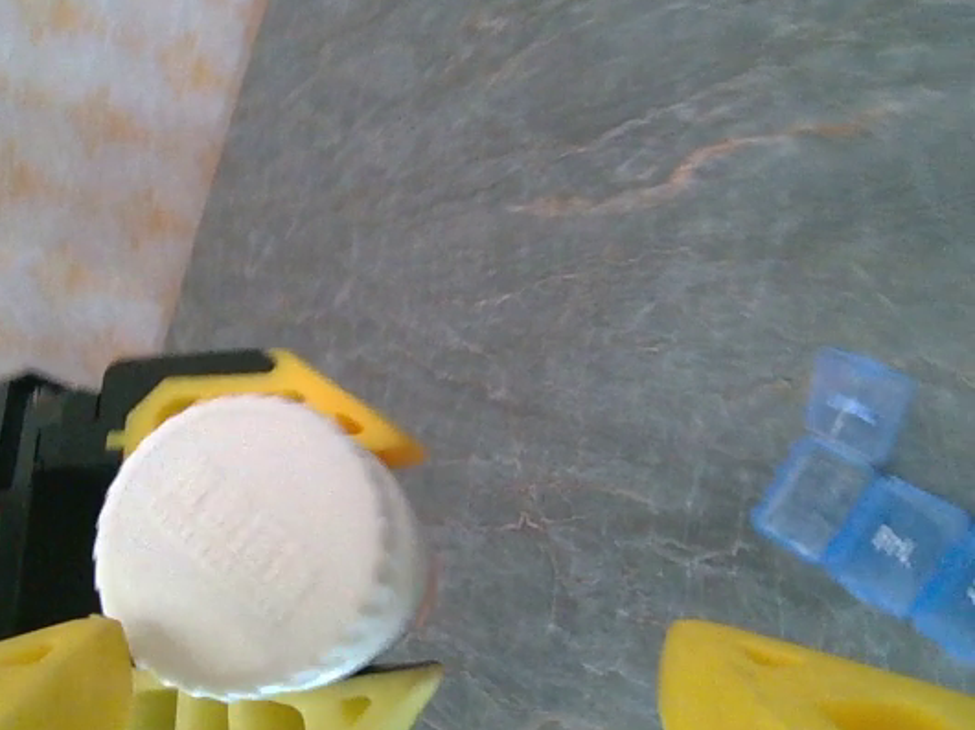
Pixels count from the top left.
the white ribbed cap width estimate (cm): 4.5
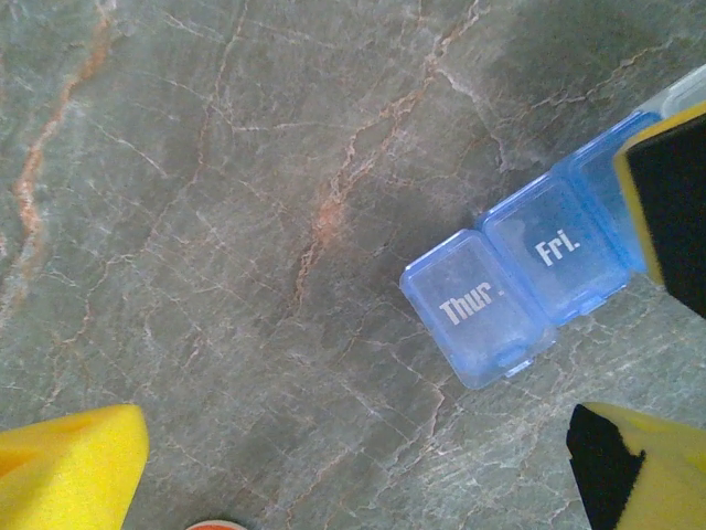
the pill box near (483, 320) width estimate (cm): 3.1
